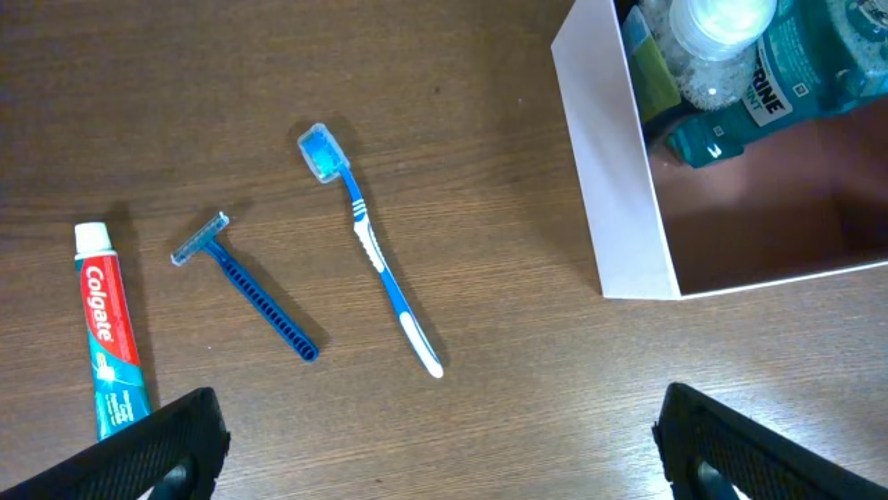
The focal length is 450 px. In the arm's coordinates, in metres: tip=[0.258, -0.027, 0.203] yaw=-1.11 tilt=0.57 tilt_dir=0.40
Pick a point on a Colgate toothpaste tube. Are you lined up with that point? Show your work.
Colgate toothpaste tube: at (121, 395)
Where the gripper would land: (430, 336)
Gap right in the image ≈ -0.194 m
Gap up in the image ≈ -0.039 m
Image right, in the arm's axes = (cos(yaw), sin(yaw)) = (cos(-1.11), sin(-1.11)) = (0.445, -0.896)
Image up, in the arm's axes = (-sin(yaw), cos(yaw)) = (0.896, 0.445)
Move = gap right · image right + gap up · image up = -0.194 · (0.445, -0.896) + (-0.039) · (0.896, 0.445) = (-0.121, 0.156) m
New position = tip + move = (0.258, -0.027) + (-0.121, 0.156) = (0.137, 0.129) m
Length of the move = √((-0.121)² + 0.156²) = 0.197 m
Lined up (within 0.02 m)? 0.197 ≥ 0.02, so no
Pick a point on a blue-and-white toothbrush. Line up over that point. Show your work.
Blue-and-white toothbrush: at (322, 152)
Where the gripper would land: (430, 336)
Gap right in the image ≈ -0.075 m
Gap up in the image ≈ 0.122 m
Image right, in the arm's axes = (cos(yaw), sin(yaw)) = (cos(-1.11), sin(-1.11)) = (0.445, -0.896)
Image up, in the arm's axes = (-sin(yaw), cos(yaw)) = (0.896, 0.445)
Move = gap right · image right + gap up · image up = -0.075 · (0.445, -0.896) + 0.122 · (0.896, 0.445) = (0.076, 0.121) m
New position = tip + move = (0.258, -0.027) + (0.076, 0.121) = (0.334, 0.094) m
Length of the move = √(0.076² + 0.121²) = 0.143 m
Lined up to begin with (within 0.02 m)? 0.143 ≥ 0.02, so no
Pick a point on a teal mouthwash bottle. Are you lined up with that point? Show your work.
Teal mouthwash bottle: at (822, 50)
Where the gripper would land: (430, 336)
Gap right in the image ≈ 0.177 m
Gap up in the image ≈ 0.141 m
Image right, in the arm's axes = (cos(yaw), sin(yaw)) = (cos(-1.11), sin(-1.11)) = (0.445, -0.896)
Image up, in the arm's axes = (-sin(yaw), cos(yaw)) = (0.896, 0.445)
Move = gap right · image right + gap up · image up = 0.177 · (0.445, -0.896) + 0.141 · (0.896, 0.445) = (0.205, -0.096) m
New position = tip + move = (0.258, -0.027) + (0.205, -0.096) = (0.463, -0.123) m
Length of the move = √(0.205² + (-0.096)²) = 0.226 m
Lined up (within 0.02 m)? 0.226 ≥ 0.02, so no
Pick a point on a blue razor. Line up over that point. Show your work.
Blue razor: at (201, 242)
Where the gripper would land: (430, 336)
Gap right in the image ≈ -0.152 m
Gap up in the image ≈ 0.060 m
Image right, in the arm's axes = (cos(yaw), sin(yaw)) = (cos(-1.11), sin(-1.11)) = (0.445, -0.896)
Image up, in the arm's axes = (-sin(yaw), cos(yaw)) = (0.896, 0.445)
Move = gap right · image right + gap up · image up = -0.152 · (0.445, -0.896) + 0.060 · (0.896, 0.445) = (-0.014, 0.163) m
New position = tip + move = (0.258, -0.027) + (-0.014, 0.163) = (0.244, 0.136) m
Length of the move = √((-0.014)² + 0.163²) = 0.164 m
Lined up to begin with (within 0.02 m)? 0.164 ≥ 0.02, so no
